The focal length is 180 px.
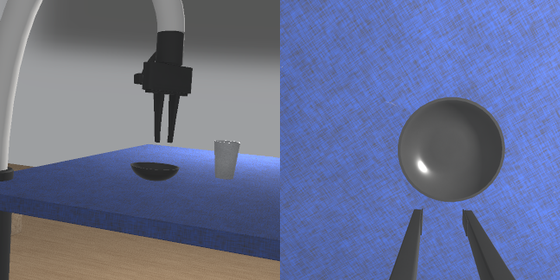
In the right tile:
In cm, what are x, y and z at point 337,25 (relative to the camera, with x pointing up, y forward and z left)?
(13.5, 21.2, 9.6)

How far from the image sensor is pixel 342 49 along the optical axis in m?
0.21

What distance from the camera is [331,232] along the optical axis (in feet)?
0.82

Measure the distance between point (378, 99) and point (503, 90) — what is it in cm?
15.3

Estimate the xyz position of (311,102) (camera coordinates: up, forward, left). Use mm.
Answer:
(47, 228, 135)

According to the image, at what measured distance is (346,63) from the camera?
0.713 ft

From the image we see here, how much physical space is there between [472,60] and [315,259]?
345mm

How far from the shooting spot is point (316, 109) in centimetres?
22.8

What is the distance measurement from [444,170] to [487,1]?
20.2 cm

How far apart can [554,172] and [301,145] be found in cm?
32.7

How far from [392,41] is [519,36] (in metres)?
0.15

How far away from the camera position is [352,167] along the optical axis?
23.6 centimetres

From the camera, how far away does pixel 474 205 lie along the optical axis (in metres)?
0.23

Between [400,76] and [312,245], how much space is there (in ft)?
0.86

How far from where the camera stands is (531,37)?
196 millimetres

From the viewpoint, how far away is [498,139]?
188 mm

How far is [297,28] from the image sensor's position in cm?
21.6

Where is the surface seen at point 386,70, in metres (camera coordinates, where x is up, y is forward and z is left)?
(0.084, 0.214, 0.040)
